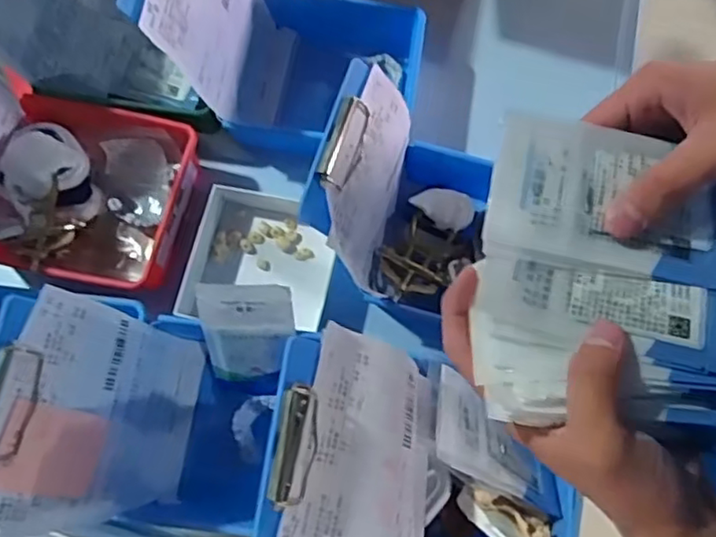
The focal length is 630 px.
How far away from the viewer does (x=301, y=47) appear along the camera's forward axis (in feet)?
2.091

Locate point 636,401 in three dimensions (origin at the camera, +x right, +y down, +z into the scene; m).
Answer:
(0.133, 0.063, 0.296)

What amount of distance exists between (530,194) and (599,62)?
38.3cm

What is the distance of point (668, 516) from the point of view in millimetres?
288

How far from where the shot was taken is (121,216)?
1.884 feet

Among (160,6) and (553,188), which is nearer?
(553,188)

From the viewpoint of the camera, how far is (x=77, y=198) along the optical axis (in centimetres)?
58.6

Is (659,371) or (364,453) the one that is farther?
(364,453)

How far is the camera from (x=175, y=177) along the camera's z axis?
0.570 m

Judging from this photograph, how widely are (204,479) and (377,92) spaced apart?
1.117 ft

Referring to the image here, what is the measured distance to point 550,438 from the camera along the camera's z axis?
303mm

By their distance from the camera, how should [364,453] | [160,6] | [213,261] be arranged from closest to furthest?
[364,453] < [160,6] < [213,261]

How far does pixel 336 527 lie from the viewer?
0.384 metres

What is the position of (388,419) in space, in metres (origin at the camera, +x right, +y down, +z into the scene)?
(0.021, 0.100, 0.424)

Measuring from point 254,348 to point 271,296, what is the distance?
0.056m

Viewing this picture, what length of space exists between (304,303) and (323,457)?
0.216m

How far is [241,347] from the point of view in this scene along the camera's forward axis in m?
0.516

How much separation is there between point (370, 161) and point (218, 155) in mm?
219

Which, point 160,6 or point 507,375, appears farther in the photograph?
point 160,6

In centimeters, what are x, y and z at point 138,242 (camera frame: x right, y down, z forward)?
(-19.9, -2.4, 58.4)

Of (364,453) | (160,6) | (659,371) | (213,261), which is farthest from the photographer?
(213,261)

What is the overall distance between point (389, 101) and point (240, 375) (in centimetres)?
25.4

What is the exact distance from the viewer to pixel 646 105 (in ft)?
0.990
